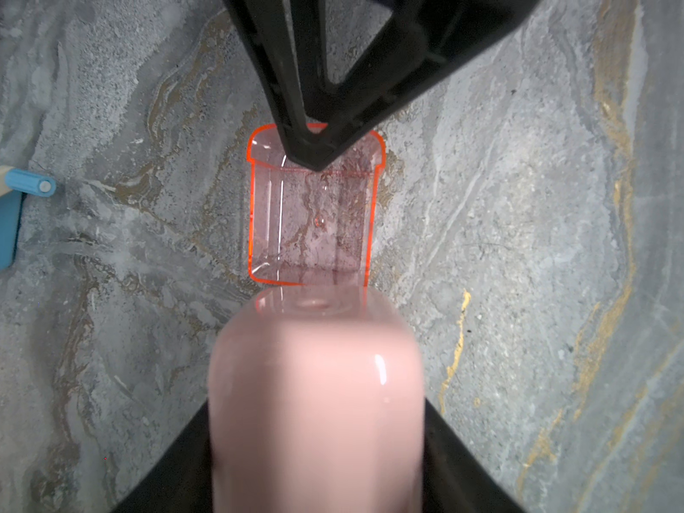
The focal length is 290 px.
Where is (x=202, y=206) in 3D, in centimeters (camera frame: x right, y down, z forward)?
(-7.4, -2.5, 14.5)

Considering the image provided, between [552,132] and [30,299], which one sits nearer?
[552,132]

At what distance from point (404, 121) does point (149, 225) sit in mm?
141

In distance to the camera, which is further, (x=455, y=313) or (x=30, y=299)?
(x=30, y=299)

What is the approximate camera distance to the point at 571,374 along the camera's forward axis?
138 millimetres

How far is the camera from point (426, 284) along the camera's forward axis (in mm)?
139

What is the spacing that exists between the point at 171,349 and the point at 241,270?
0.059 meters

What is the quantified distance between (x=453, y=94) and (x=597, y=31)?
6.0 cm

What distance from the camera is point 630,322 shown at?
0.134m

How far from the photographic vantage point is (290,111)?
0.305 feet

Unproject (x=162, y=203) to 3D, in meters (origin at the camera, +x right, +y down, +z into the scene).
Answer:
(-0.098, -0.027, 0.147)

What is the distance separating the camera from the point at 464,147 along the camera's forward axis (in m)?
0.132

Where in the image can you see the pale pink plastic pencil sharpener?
(314, 399)

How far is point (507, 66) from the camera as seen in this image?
0.421 ft

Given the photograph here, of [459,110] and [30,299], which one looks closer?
[459,110]

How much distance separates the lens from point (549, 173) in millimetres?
131

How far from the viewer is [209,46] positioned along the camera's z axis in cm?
13.7

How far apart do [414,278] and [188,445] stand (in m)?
0.105
